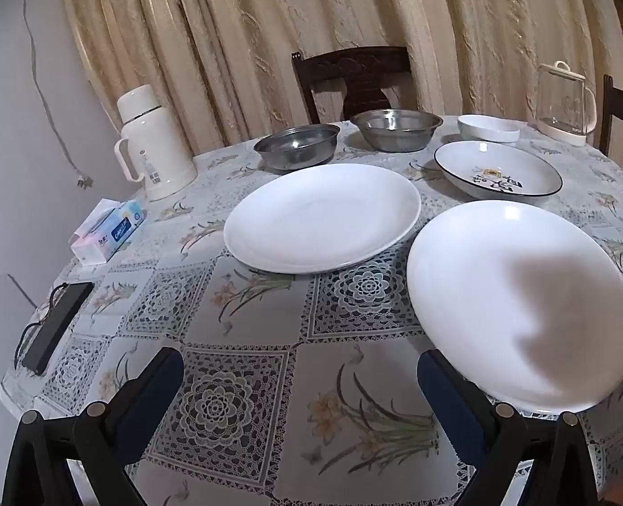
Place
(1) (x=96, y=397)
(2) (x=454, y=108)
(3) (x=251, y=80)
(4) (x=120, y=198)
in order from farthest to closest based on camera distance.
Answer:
(4) (x=120, y=198), (3) (x=251, y=80), (2) (x=454, y=108), (1) (x=96, y=397)

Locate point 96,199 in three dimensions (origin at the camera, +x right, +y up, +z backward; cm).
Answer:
(-87.0, 23.6, -86.8)

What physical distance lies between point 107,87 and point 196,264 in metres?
1.089

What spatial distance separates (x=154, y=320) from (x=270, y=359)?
0.453ft

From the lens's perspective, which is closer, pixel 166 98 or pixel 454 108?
pixel 454 108

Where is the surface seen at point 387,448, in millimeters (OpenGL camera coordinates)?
(43, -106, -121)

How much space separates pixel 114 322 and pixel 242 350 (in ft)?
0.575

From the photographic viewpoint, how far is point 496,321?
6.29 inches

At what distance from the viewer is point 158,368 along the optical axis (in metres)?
0.082

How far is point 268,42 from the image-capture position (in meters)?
0.712

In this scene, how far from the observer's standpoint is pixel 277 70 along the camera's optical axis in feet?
2.555

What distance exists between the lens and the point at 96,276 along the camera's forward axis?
33.5cm

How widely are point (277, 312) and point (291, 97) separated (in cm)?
84.5

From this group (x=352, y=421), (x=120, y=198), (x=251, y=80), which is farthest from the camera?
(x=120, y=198)

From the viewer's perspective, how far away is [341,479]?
112 mm

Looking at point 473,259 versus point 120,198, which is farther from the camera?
point 120,198

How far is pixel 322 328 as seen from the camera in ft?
0.644

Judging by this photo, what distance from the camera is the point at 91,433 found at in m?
0.044

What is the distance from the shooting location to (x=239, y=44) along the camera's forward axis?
65.6cm

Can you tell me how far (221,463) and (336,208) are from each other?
0.901ft

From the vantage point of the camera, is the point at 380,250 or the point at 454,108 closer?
the point at 380,250

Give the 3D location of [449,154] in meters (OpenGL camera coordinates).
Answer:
(0.190, 0.137, -0.333)

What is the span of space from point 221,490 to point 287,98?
3.243ft
